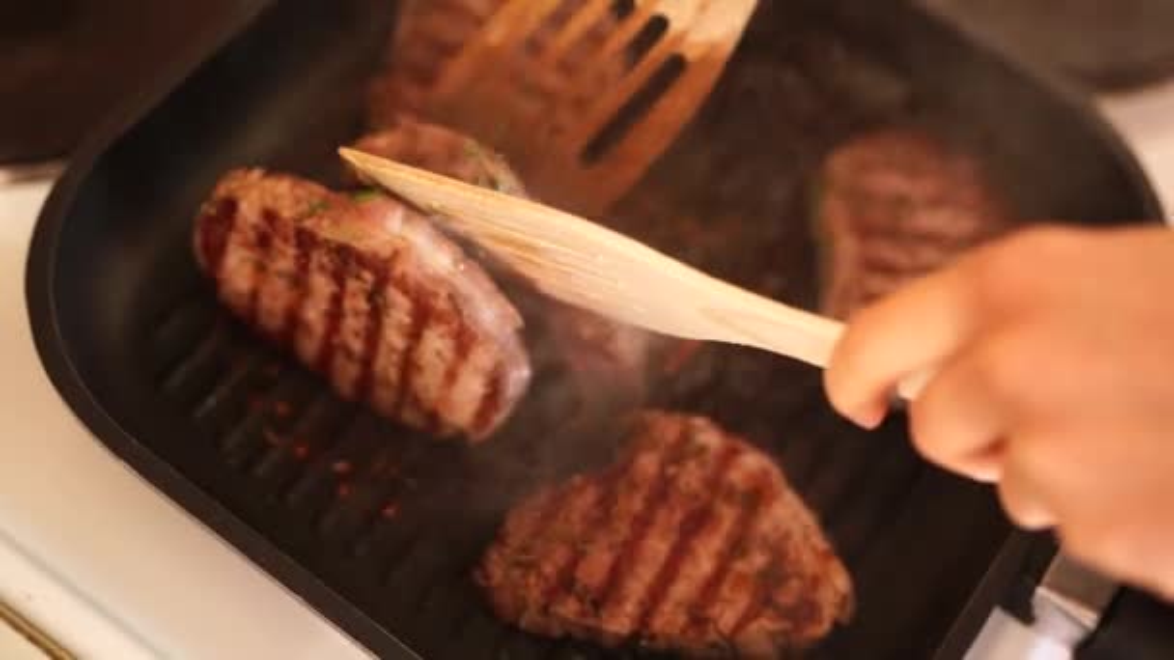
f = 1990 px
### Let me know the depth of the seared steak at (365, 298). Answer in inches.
about 21.6 in

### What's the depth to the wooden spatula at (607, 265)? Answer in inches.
about 19.8 in

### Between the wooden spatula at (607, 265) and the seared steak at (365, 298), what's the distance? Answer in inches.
about 3.2 in

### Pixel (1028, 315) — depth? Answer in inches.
about 14.3 in

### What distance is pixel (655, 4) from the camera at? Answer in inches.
about 22.7 in

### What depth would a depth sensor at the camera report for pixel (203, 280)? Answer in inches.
about 23.3 in

